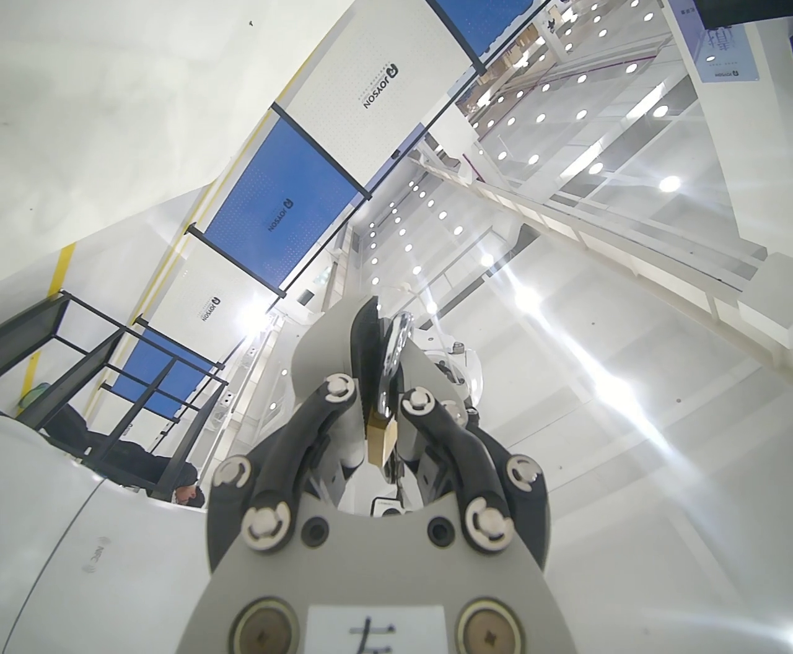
the blue board at pixel (287, 196) physical width (feet): 3.2
distance from camera to the blue board at pixel (287, 196) (feet): 10.2
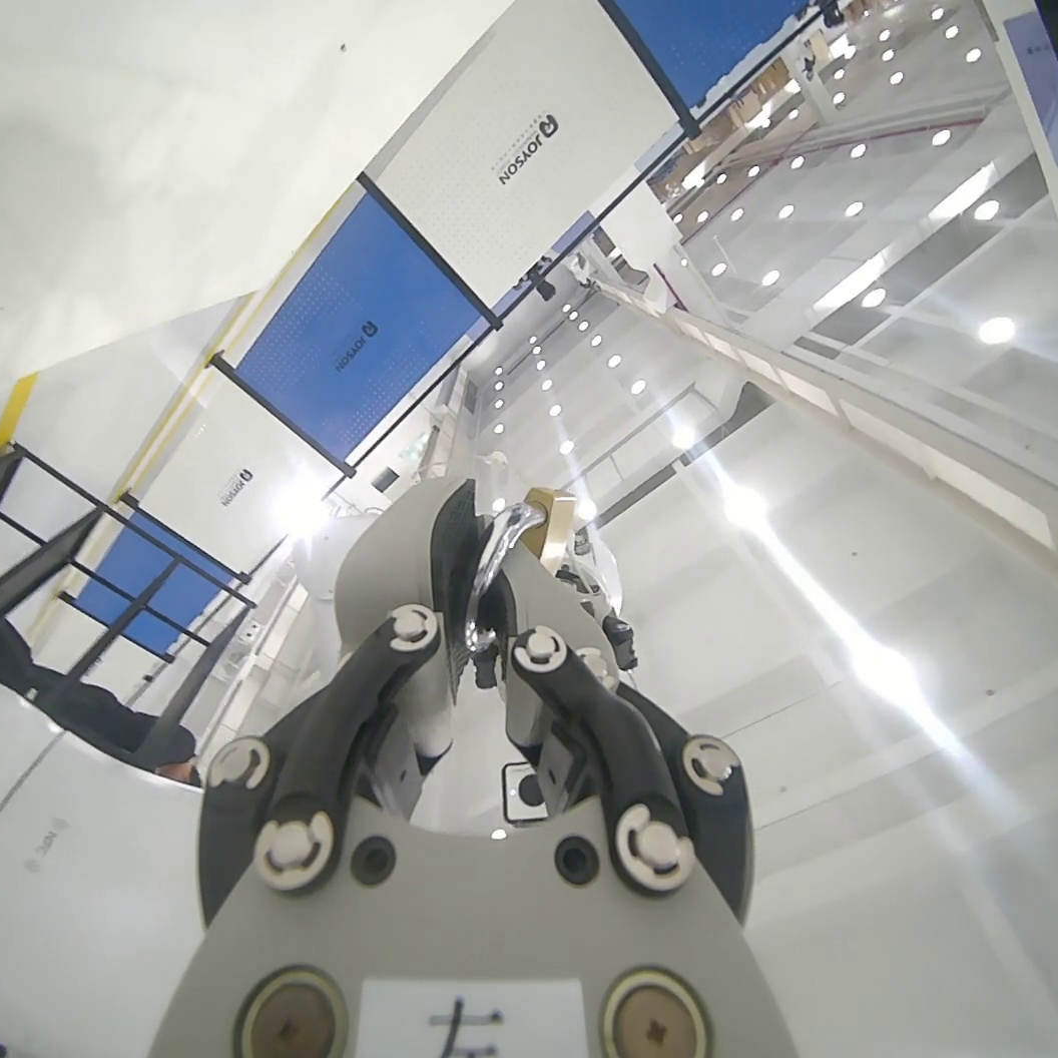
distance from camera to the blue board at pixel (373, 314) (feet): 10.4
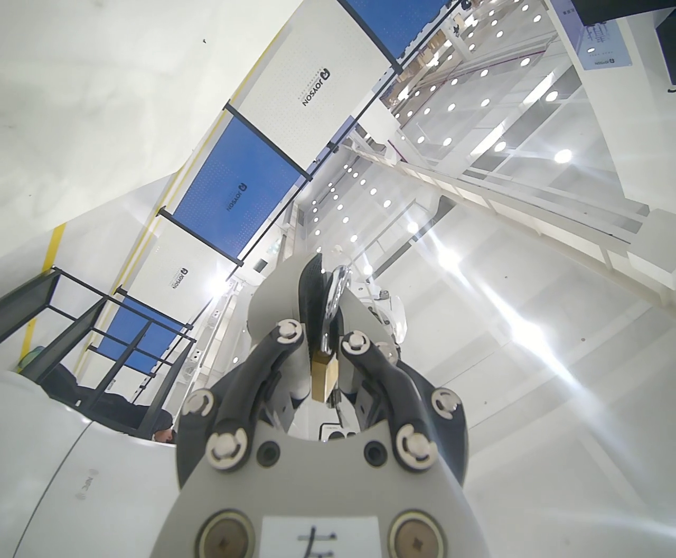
distance from camera to the blue board at pixel (243, 179) (feet): 10.3
